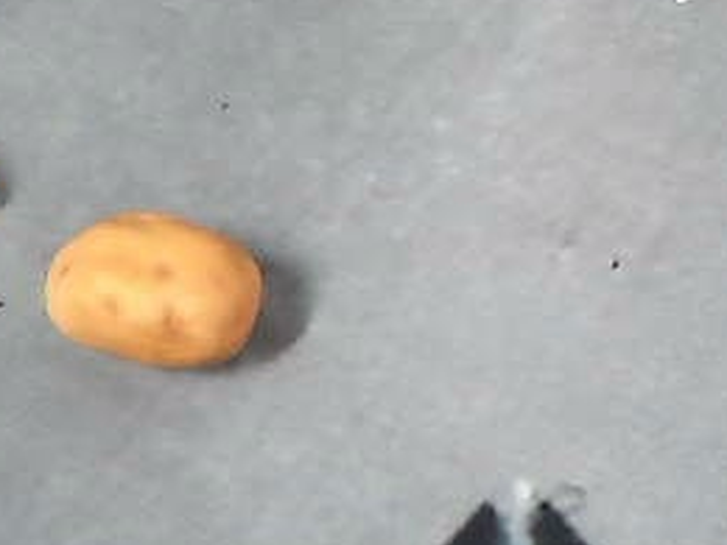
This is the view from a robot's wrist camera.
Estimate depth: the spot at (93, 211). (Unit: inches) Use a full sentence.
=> The spot at (93, 211) lies at roughly 24.1in from the camera.
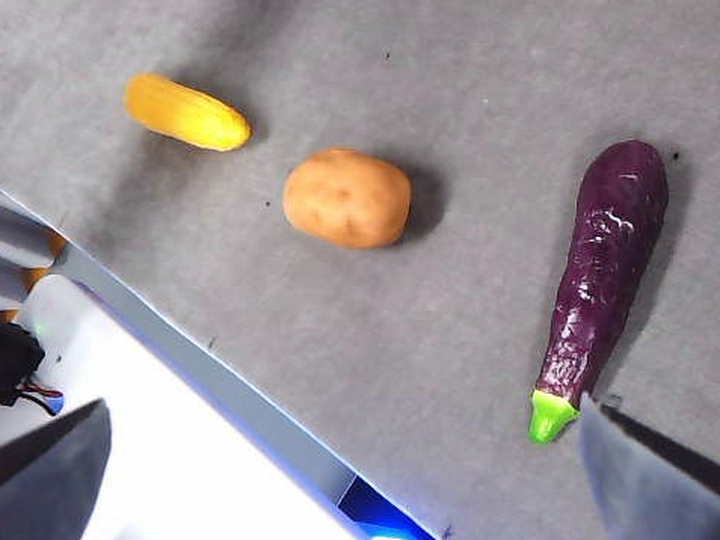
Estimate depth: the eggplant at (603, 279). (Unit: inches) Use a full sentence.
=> The eggplant at (603, 279) lies at roughly 13.8in from the camera.
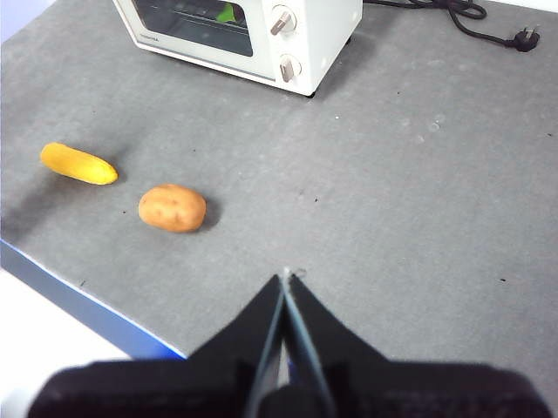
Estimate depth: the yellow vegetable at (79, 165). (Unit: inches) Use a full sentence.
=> The yellow vegetable at (79, 165) lies at roughly 22.8in from the camera.
